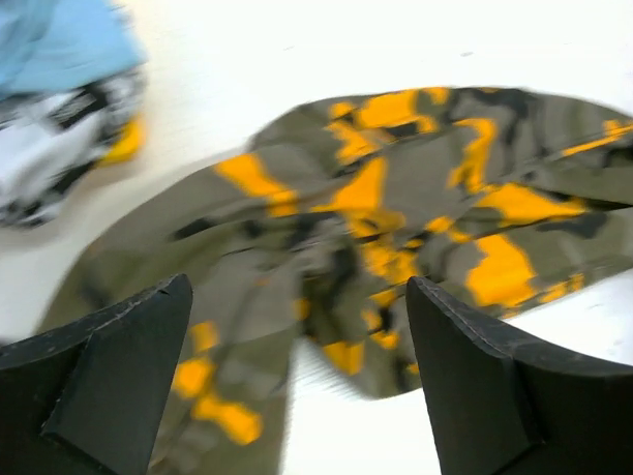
Is it the point at 421,183 or the point at 159,308 that's farther from the camera? Answer in a sentence. Measured from the camera, the farther of the point at 421,183 and the point at 159,308 is the point at 421,183.
How far does the point at 284,171 lie from the point of view of this shot? Answer in a sentence. The picture puts the point at 284,171 at a depth of 0.340 m.
For the point at 543,70 and the point at 49,198, whose distance to the camera is larger? Answer in a sentence. Between the point at 49,198 and the point at 543,70, the one that lies farther from the camera is the point at 543,70.
Find the distance between the point at 441,193 and the camera. Answer in a sentence. The camera sees the point at 441,193 at a depth of 0.400 m.
Has the point at 145,137 got more than 0.2 m of space between it and the camera? Write 1 for yes and 0 for no. 1
